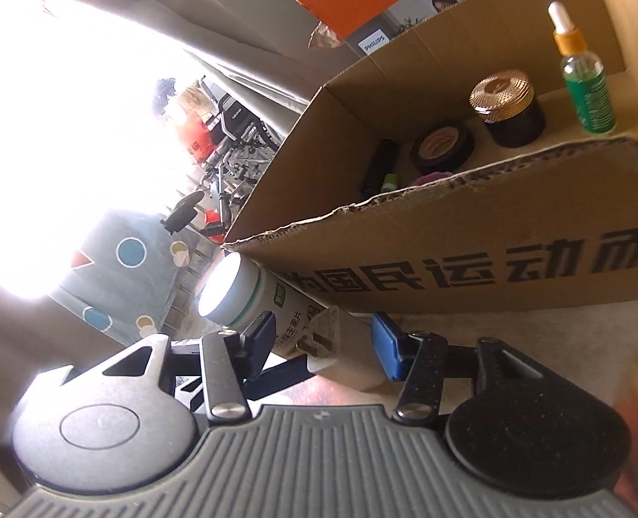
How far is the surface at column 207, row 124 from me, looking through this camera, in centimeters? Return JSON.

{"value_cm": 183.9}

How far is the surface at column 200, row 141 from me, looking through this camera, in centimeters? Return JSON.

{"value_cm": 185.7}

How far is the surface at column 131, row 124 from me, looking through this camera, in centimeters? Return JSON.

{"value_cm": 190.8}

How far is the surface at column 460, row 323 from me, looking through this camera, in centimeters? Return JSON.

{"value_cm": 18.4}

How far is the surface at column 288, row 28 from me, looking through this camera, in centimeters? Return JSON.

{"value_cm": 117.6}

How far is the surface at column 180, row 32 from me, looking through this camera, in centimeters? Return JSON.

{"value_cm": 99.3}

